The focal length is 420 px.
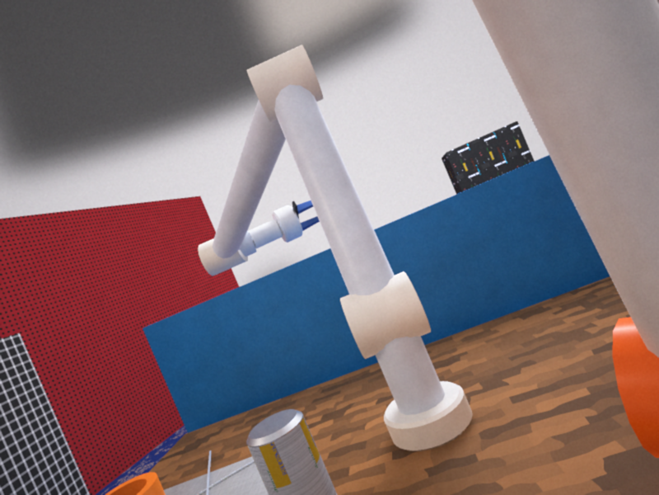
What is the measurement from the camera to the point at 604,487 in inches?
13.01

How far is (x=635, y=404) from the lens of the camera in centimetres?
22.8

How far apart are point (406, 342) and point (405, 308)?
44 mm

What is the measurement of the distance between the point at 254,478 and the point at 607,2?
624 mm

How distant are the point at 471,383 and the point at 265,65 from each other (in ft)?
1.738

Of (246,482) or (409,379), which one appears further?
(246,482)

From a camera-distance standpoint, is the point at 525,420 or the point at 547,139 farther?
the point at 525,420

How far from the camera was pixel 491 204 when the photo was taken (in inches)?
32.64

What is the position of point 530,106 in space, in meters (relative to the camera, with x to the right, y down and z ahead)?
(0.097, -0.069, 0.206)

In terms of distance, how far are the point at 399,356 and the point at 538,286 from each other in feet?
1.536

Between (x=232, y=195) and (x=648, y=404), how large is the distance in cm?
69.3

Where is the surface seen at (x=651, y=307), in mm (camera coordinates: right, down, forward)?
(158, 29, 208)

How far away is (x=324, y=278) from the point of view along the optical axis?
888 mm

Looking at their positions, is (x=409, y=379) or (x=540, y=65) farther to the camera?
(x=409, y=379)

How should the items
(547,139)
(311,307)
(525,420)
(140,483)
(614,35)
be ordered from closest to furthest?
(614,35) → (547,139) → (525,420) → (140,483) → (311,307)

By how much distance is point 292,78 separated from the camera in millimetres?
583

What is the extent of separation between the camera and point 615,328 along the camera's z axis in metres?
0.254

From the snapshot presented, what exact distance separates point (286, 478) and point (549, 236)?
69.2cm

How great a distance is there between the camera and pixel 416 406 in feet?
1.629

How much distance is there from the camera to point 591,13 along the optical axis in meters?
0.170

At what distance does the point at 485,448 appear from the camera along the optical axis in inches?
17.34

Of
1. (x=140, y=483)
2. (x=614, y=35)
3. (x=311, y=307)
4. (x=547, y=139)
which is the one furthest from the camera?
(x=311, y=307)

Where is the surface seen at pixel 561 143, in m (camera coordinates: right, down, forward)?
(0.109, -0.049, 0.199)
